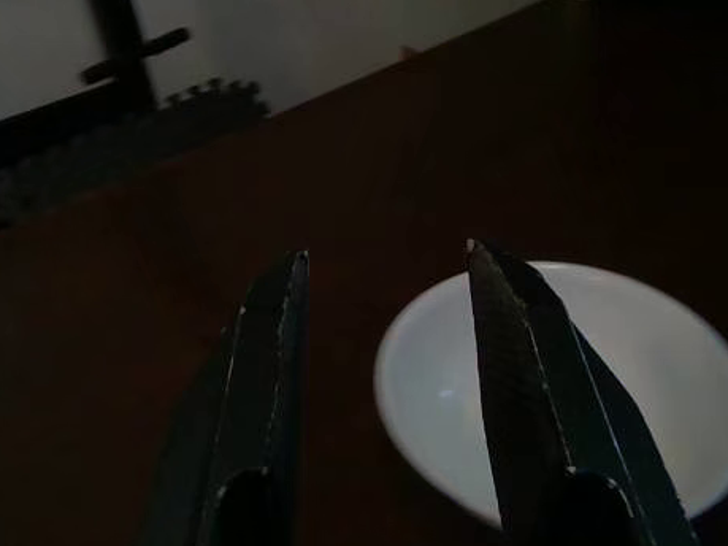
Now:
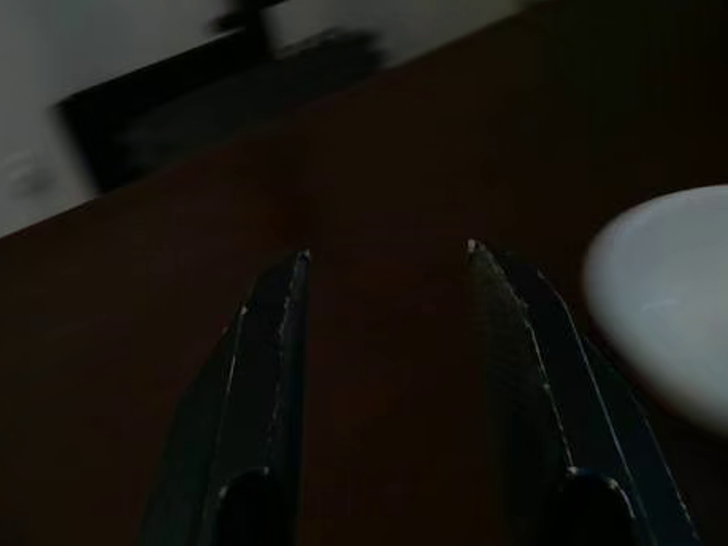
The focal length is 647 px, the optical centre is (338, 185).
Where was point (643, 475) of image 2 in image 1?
on the gripper
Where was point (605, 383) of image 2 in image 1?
on the gripper
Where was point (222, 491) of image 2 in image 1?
on the gripper
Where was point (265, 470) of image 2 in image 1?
on the gripper
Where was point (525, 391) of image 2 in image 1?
on the gripper
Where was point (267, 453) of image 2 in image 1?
on the gripper
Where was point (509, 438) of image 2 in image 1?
on the gripper
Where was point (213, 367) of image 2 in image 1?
on the gripper
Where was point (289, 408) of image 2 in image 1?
on the gripper
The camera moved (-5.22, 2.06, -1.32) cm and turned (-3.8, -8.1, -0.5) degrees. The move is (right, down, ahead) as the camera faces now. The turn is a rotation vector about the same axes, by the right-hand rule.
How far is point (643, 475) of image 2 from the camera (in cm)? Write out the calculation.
Same point in image 1: it moves with the camera, so can't triangulate
Depth ≈ 6.6 cm
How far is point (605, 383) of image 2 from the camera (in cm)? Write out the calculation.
Same point in image 1: it moves with the camera, so can't triangulate
Depth ≈ 7.5 cm
